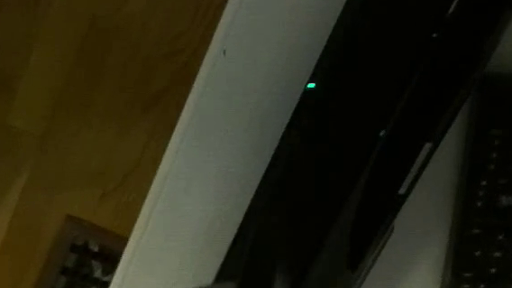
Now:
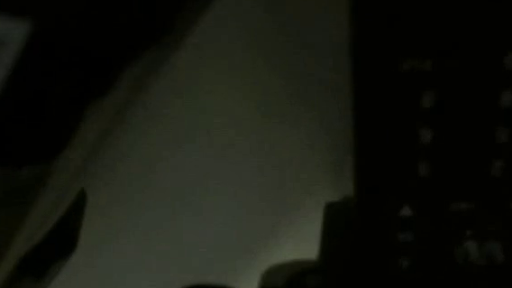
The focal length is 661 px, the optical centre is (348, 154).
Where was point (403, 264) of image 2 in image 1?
[496, 198]
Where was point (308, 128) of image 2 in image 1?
[449, 158]
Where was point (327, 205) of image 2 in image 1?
[460, 187]
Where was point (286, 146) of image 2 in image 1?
[441, 167]
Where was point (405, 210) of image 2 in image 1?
[492, 176]
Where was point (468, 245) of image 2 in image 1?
out of view
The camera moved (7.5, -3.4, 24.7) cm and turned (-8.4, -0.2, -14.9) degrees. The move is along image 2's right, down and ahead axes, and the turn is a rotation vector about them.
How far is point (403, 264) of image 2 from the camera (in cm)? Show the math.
Same point in image 1: (496, 198)
Lens distortion: small
Without the rotation = (496, 198) rotated by (8.4, 0.2, 14.9) degrees = (494, 139)
Disparity in y = 139 - 264 = -125 px
Pixels from centre = 139 - 154 = -15 px
Depth = (focal length × move down - pixels from centre × move ahead) / disparity = (661 × (-3.4) - (-15) × 24.7) / (-125) = (-2247.4 - (-370.5)) / (-125) = -1876.9 / (-125) = 15.0 cm
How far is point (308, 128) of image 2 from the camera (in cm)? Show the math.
Same point in image 1: (449, 158)
Lens distortion: small
Without the rotation = (449, 158) rotated by (8.4, 0.2, 14.9) degrees = (460, 88)
Disparity in x = 460 - 308 = 152 px
Pixels from centre = 460 - 348 = 112 px
Depth = (focal length × move right - pixels from centre × move ahead) / disparity = (661 × 7.5 - 112 × 24.7) / 152 = (4957.5 - 2766.4) / 152 = 2191.1 / 152 = 14.4 cm
